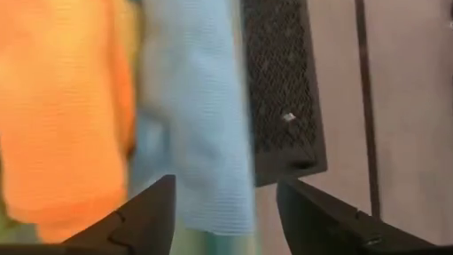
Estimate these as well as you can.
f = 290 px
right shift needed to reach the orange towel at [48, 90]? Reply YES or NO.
NO
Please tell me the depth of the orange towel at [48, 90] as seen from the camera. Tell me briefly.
12.8 centimetres, roughly.
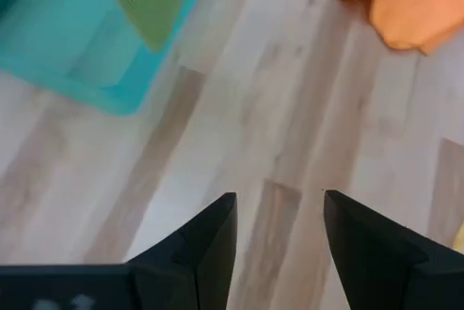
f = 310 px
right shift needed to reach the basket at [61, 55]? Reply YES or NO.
NO
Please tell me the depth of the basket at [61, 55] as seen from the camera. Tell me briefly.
29.9 centimetres, roughly.
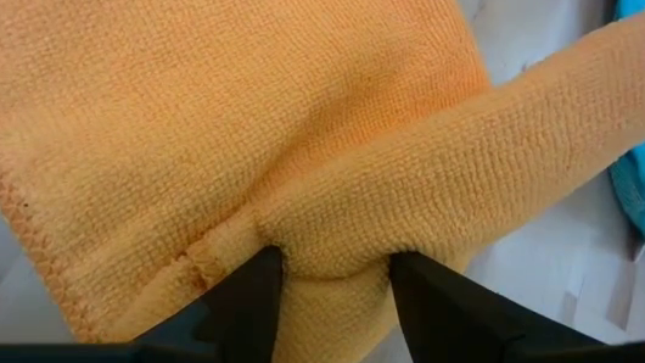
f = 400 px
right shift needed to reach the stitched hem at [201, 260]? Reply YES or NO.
NO
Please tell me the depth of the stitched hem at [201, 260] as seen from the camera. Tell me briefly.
9.6 centimetres, roughly.
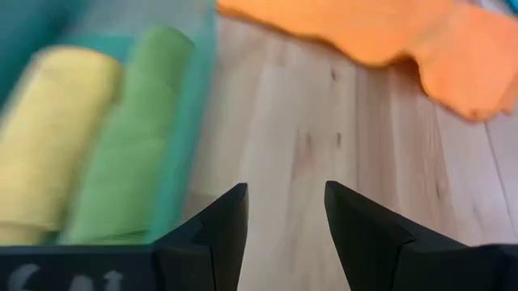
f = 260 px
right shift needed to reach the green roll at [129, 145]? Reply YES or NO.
NO
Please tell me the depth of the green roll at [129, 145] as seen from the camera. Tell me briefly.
16.2 centimetres, roughly.
